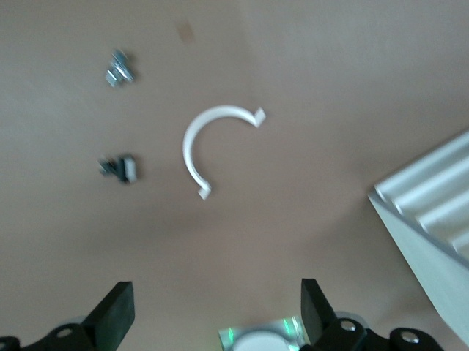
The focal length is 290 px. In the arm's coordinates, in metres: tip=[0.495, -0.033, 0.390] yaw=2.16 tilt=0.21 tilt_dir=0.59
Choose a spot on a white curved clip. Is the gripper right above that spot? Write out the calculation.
White curved clip: at (217, 112)
Going straight down, the gripper lands at: (230, 151)
Offset right in the image ≈ -0.023 m
Offset up in the image ≈ 0.073 m
Image right, in the arm's axes = (cos(yaw), sin(yaw)) = (cos(2.16), sin(2.16)) = (-0.556, 0.831)
Image up, in the arm's axes = (-sin(yaw), cos(yaw)) = (-0.831, -0.556)
Move = offset right × image right + offset up × image up = -0.023 × (-0.556, 0.831) + 0.073 × (-0.831, -0.556) = (-0.048, -0.060) m
Target = tip + move = (0.495, -0.033) + (-0.048, -0.060) = (0.447, -0.093) m
Distance to move = √((-0.048)² + (-0.060)²) = 0.077 m
Lined up (within 0.02 m)? 0.077 ≥ 0.02, so no
